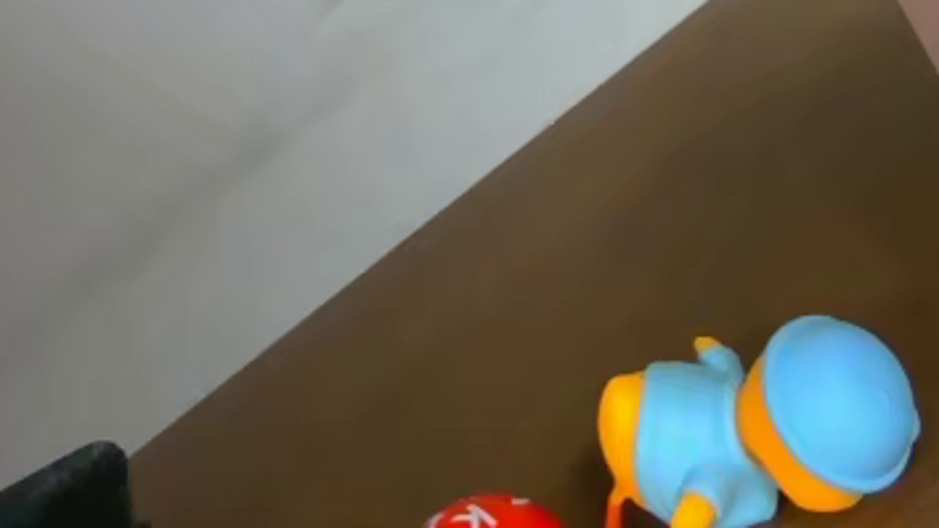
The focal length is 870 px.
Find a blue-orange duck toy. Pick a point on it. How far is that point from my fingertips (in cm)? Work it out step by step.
Where the fingertips would meet: pixel (548, 484), depth: about 9.5 cm
Blue-orange duck toy: pixel (722, 433), depth: about 27.7 cm
Ahead = object depth - fingertip depth = 27.7 - 9.5 = 18.2 cm
Right of the fingertips: about 5.4 cm
Down from the fingertips: about 4.8 cm
Straight-line distance = sqrt(ahead^2 + right^2 + down^2) = sqrt(18.2^2 + 5.4^2 + 4.8^2) = 19.6 cm
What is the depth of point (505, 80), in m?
0.621
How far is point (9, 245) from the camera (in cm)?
61.1
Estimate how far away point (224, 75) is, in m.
0.588
